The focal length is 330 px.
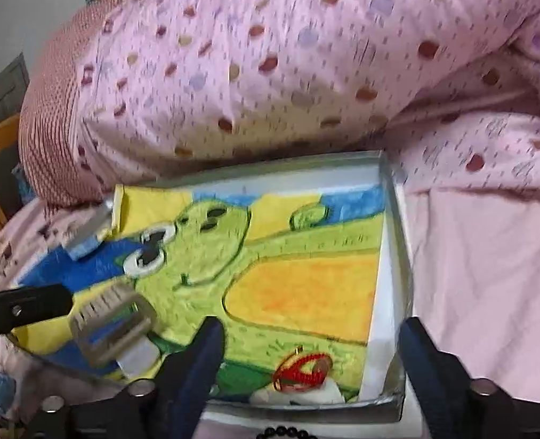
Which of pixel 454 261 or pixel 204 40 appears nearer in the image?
pixel 454 261

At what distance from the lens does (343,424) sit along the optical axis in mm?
136

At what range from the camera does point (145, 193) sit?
397 millimetres

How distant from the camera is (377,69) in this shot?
23.8cm

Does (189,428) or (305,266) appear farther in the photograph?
(305,266)

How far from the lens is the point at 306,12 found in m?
0.248

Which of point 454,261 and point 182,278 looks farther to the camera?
point 182,278

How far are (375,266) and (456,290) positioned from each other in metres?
0.063

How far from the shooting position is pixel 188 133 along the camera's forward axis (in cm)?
32.9

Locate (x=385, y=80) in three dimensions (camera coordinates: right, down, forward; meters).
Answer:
(0.093, -0.118, 0.246)

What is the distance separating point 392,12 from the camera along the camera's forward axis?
0.205m

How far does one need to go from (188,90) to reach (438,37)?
237 mm

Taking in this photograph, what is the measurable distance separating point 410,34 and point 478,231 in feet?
0.550

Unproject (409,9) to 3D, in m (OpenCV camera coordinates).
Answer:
(0.101, -0.165, 0.199)

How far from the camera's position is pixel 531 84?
0.222m

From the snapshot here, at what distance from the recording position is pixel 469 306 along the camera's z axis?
0.172m

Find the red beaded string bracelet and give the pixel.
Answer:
(304, 371)

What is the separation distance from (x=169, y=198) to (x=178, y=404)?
342 mm
